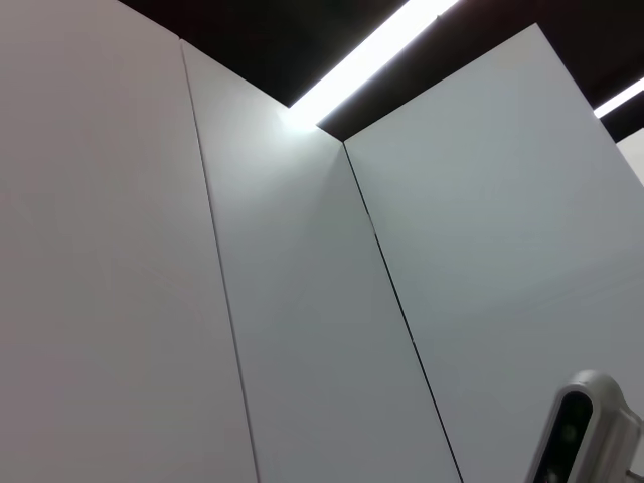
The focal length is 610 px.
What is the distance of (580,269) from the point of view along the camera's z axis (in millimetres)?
867

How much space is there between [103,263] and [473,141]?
2.311 ft

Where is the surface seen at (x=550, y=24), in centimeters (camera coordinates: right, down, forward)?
(120.5, -112.4, 316.6)

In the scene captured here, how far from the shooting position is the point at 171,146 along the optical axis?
74.8 centimetres

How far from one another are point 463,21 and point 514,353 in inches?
93.05

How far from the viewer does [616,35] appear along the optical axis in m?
3.33

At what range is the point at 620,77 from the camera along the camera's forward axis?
3.63 meters

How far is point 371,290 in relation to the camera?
97.7 cm

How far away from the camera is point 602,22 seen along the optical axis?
3226 mm

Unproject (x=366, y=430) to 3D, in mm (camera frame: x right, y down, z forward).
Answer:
(63, 227, 749)

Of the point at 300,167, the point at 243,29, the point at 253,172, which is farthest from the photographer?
the point at 243,29

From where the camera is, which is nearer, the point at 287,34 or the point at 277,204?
the point at 277,204

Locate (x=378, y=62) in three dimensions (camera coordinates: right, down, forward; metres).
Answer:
(0.275, -0.785, 2.661)

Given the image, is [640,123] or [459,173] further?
[640,123]

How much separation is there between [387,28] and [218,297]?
2132 mm

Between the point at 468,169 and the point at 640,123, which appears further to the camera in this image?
the point at 640,123

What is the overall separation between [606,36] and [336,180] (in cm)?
286.7

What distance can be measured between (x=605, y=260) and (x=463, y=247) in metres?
0.21

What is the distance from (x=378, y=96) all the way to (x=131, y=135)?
2.68m

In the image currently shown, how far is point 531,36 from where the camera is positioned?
1.07 meters

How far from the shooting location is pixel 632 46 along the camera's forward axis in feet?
11.26

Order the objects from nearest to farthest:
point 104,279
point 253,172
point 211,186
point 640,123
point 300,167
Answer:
point 104,279 < point 211,186 < point 253,172 < point 300,167 < point 640,123

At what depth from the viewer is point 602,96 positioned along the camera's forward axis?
3720 millimetres
